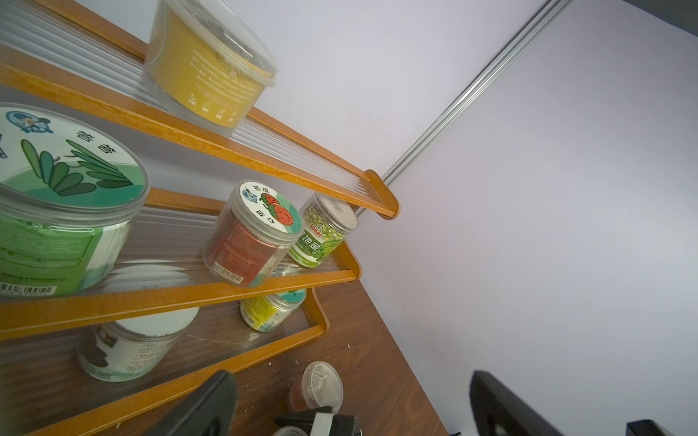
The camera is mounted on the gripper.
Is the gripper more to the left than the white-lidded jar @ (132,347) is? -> No.
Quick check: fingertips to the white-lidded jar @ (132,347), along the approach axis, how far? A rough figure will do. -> That'd be 0.10 metres.
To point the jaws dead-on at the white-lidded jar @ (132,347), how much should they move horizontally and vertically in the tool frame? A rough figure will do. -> It's 0.21 metres left and 0.11 metres down in the gripper's frame.
